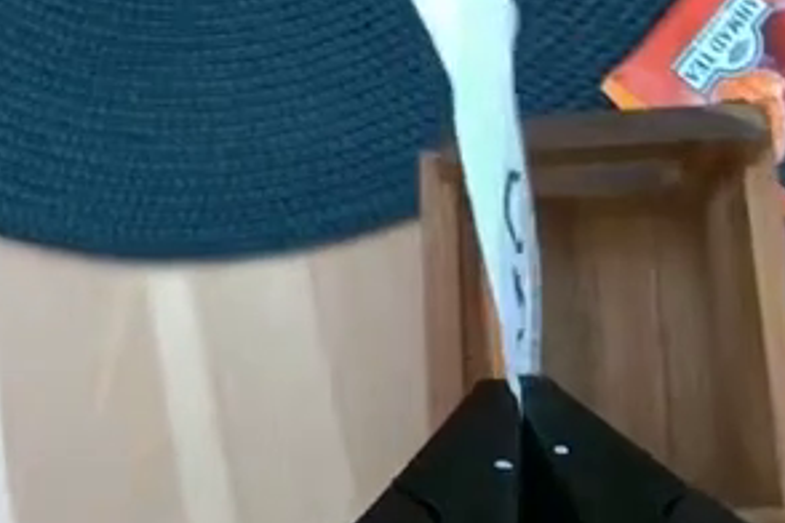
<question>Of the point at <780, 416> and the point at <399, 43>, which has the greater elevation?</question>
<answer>the point at <780, 416></answer>
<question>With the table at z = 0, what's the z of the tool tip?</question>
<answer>about 0.123 meters</answer>
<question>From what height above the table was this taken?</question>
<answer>about 0.234 meters</answer>
